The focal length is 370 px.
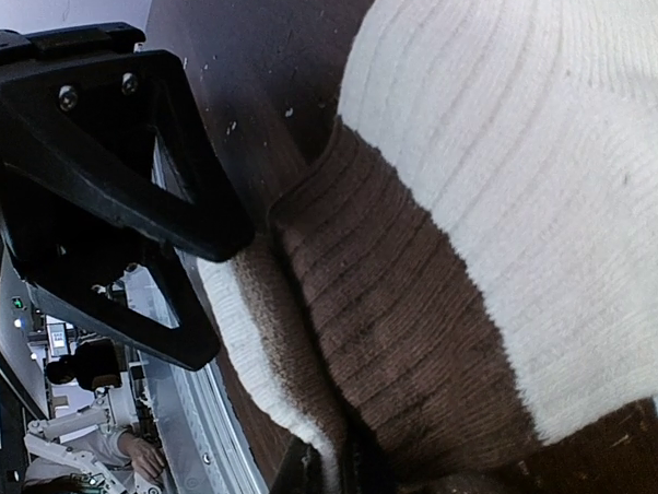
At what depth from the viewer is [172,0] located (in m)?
0.29

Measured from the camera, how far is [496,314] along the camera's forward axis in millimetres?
59

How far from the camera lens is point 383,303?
7.9cm

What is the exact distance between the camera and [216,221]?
0.09m

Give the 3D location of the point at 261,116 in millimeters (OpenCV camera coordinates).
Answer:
(-25, -49, 132)

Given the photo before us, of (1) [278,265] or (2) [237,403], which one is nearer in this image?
(1) [278,265]

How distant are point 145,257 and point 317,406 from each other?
0.10 metres

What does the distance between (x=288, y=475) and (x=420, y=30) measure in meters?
0.10

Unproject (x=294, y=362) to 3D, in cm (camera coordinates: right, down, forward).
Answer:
(-0.8, 2.7, 8.5)

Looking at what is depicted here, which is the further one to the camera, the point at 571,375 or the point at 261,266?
the point at 261,266

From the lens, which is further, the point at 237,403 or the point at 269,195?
the point at 237,403

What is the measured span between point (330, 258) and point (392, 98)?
0.04 m

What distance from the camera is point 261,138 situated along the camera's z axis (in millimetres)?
133

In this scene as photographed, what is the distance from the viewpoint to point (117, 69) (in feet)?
0.30

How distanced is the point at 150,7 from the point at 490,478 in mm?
618

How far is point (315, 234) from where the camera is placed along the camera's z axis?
0.09 m

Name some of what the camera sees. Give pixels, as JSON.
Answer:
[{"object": "brown band", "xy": [410, 342]}]

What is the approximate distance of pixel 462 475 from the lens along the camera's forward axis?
65 millimetres
